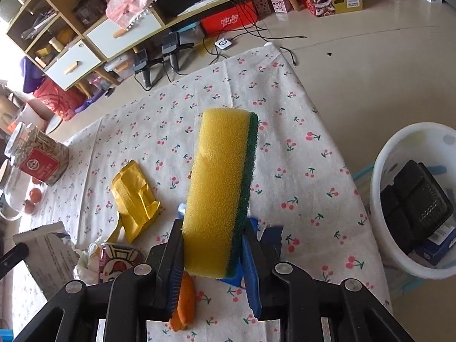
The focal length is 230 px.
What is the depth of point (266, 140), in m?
0.275
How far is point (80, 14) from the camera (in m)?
0.876
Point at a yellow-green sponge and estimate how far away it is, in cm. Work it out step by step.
Location: (221, 188)
Edges: (205, 276), (233, 108)
Span in pixels = √((233 − 205)² + (276 − 108)²) = 170 px
True span ≈ 8.1 cm
Depth = focal length × true span / span in pixels = 230 × 8.1 / 170 = 11.0 cm
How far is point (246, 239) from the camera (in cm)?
9.5
